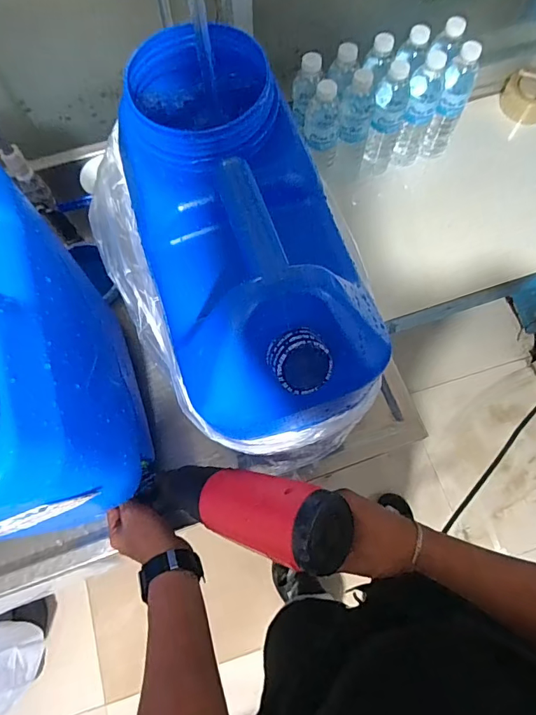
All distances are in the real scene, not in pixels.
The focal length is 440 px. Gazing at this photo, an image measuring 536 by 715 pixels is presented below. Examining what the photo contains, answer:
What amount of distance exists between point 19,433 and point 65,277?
210 mm

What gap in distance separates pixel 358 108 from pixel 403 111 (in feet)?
0.290

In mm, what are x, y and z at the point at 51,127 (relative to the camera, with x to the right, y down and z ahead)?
(-362, -384, 729)

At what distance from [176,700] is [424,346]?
1294 mm

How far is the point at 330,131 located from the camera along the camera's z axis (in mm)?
727

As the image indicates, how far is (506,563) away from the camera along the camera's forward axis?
0.410 metres

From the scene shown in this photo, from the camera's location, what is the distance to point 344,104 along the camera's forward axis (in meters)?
0.723

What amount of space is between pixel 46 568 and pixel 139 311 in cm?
41.7

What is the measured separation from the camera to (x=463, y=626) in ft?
1.487

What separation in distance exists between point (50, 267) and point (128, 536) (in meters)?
0.318

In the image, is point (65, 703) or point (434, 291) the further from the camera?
point (65, 703)

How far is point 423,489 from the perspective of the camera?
1.456 metres

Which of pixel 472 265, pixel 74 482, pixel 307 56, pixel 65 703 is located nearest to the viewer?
pixel 74 482

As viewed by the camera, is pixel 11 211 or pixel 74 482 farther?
pixel 11 211

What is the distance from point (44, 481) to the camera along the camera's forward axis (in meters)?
0.312

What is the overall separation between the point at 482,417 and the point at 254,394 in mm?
1440

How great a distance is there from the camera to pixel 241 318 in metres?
0.287

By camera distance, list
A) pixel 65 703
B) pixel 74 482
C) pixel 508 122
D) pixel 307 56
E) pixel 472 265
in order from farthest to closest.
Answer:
1. pixel 65 703
2. pixel 508 122
3. pixel 472 265
4. pixel 307 56
5. pixel 74 482

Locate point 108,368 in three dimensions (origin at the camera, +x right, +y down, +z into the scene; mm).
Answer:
(-181, 12, 495)

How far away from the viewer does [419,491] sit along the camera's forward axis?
1457 millimetres

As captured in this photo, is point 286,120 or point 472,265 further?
point 472,265

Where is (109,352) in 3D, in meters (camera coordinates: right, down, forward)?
(-0.188, -0.006, 0.518)

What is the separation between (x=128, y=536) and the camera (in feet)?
1.705
